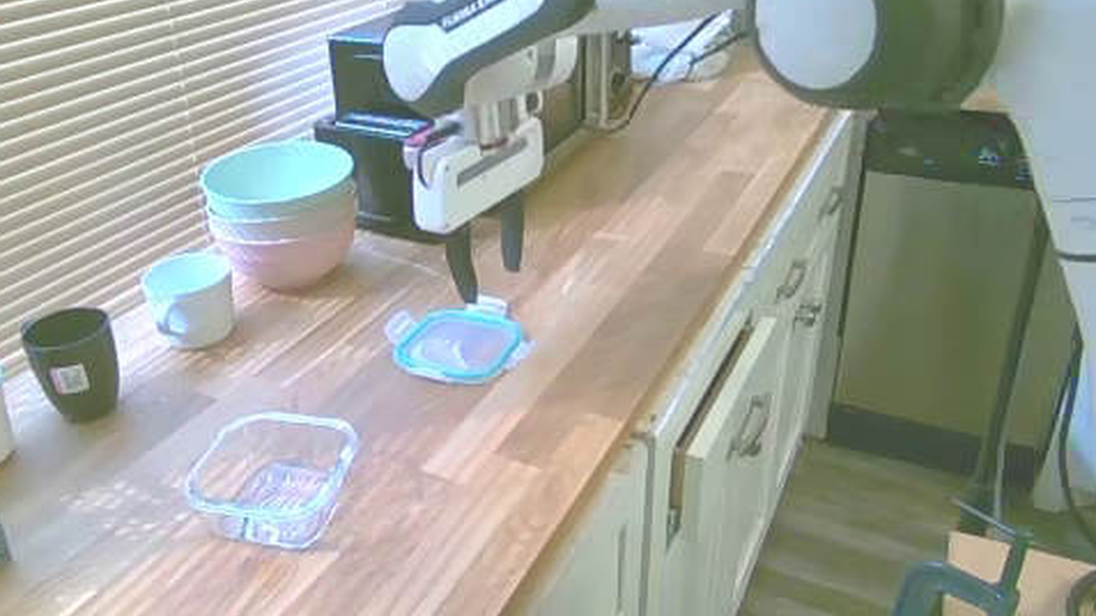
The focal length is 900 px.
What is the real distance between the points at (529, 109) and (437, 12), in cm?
24.6
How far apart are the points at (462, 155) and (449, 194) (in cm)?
4.1
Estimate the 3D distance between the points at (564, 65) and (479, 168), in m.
0.16
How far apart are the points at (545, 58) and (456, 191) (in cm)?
16.6
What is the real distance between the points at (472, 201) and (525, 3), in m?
0.30
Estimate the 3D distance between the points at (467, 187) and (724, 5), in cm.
35.6
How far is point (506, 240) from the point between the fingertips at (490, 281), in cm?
5.2
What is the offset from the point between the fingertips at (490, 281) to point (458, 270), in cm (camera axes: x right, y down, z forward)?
-3.6, -1.3, -5.2
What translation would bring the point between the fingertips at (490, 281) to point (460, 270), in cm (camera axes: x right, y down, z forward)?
-3.3, -1.3, -5.4
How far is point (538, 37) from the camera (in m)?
0.63
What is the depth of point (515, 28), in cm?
63.8
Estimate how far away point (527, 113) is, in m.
0.92
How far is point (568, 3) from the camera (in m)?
0.60
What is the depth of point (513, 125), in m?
0.89
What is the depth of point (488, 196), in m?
0.92
